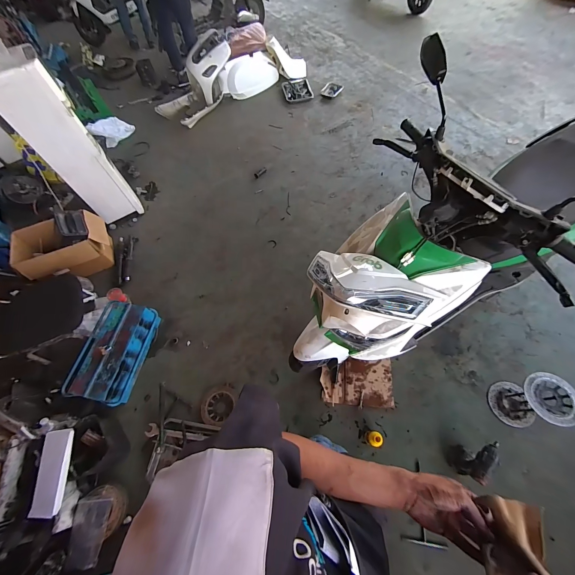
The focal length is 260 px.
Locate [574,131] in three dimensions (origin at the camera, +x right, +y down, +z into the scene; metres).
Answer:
(1.182, -0.642, 1.078)

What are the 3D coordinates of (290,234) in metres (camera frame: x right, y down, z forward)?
(0.025, -0.422, 2.073)

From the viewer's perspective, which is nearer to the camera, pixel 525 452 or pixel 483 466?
pixel 483 466

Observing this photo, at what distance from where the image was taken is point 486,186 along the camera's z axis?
0.62 m

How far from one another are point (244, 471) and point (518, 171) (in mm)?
1472

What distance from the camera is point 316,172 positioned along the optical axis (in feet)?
7.87

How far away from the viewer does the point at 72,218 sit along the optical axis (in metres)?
1.67

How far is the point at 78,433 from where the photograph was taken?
128.6 centimetres

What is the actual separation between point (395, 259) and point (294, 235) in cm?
134.5

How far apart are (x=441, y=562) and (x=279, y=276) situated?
1644 mm

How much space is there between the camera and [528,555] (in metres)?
0.35

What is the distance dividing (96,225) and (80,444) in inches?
53.03

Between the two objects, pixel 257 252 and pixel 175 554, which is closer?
pixel 175 554

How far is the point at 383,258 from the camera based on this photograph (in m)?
0.82

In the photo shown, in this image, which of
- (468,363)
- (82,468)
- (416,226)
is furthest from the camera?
(468,363)

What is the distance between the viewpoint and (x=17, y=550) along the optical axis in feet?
3.60

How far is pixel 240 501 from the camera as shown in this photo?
168 millimetres

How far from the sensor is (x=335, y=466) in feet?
1.38

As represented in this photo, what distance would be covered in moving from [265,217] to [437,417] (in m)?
1.77

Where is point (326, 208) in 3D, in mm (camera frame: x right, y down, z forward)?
(322, -652, 2174)

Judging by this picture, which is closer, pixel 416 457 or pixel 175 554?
pixel 175 554

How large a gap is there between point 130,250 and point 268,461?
2273 millimetres

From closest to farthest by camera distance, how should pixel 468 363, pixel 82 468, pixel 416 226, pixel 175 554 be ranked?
pixel 175 554 → pixel 416 226 → pixel 82 468 → pixel 468 363
